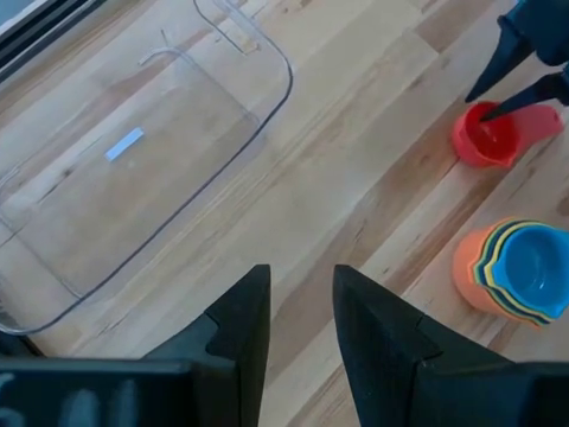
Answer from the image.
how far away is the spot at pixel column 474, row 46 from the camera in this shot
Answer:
413 millimetres
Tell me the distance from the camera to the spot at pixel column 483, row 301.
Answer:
323 millimetres
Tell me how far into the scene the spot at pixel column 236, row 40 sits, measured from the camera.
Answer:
386 millimetres
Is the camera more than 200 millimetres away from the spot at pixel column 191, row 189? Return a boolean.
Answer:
True
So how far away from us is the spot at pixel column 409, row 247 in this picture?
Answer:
365 millimetres
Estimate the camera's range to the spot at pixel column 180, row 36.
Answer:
380 millimetres
